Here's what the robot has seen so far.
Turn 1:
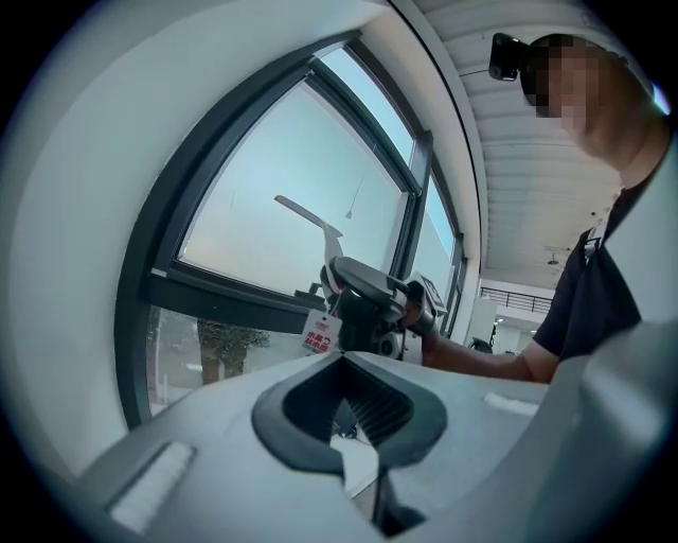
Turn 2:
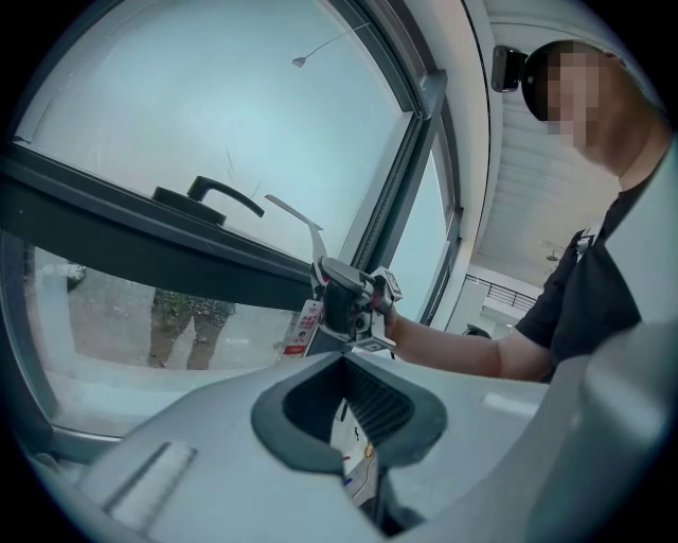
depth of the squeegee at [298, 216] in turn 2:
325 millimetres
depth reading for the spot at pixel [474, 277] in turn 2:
3456 millimetres
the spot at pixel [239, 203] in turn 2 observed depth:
237 millimetres
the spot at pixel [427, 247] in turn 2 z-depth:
1169 millimetres
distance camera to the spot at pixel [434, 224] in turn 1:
1371 millimetres
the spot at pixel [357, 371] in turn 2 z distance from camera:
87 millimetres
